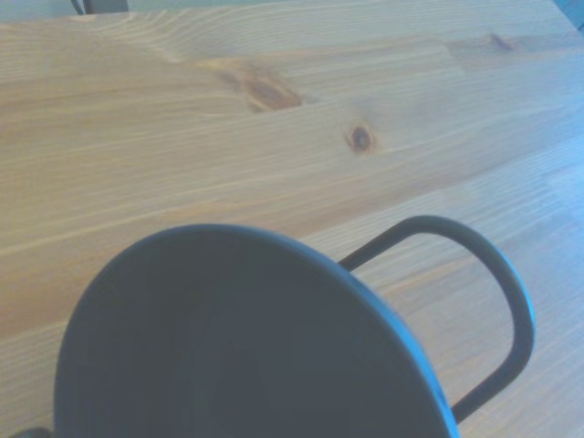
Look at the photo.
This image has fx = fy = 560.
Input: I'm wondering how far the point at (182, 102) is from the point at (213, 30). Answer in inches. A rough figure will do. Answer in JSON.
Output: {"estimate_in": 3}
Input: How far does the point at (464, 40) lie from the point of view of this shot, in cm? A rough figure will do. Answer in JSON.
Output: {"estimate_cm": 44}
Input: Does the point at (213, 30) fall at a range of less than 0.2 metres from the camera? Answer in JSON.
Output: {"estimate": false}
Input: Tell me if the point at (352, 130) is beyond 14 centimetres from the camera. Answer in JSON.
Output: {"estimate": true}
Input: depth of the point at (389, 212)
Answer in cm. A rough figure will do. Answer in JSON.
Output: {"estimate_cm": 32}
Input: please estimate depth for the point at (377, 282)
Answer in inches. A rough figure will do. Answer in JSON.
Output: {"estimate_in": 12}
